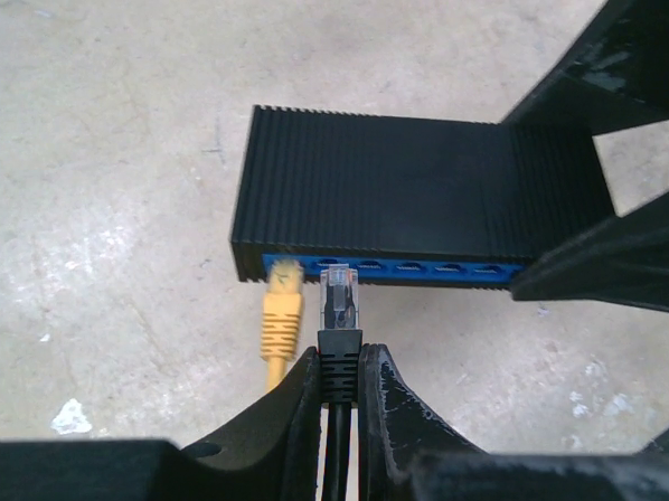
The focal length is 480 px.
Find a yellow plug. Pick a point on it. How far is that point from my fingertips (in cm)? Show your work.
Where the fingertips would meet: pixel (349, 351), depth ≈ 14.8 cm
Yellow plug: pixel (283, 295), depth ≈ 15.6 cm
Ahead = object depth − fingertip depth = 15.6 − 14.8 = 0.8 cm
Right of the fingertips ≈ -2.2 cm
Down from the fingertips ≈ -1.7 cm
Distance = √(ahead² + right² + down²) = √(0.8² + (-2.2)² + (-1.7)²) = 2.9 cm
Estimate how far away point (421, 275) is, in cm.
17.2
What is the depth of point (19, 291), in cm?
23.7
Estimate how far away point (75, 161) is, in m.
0.248
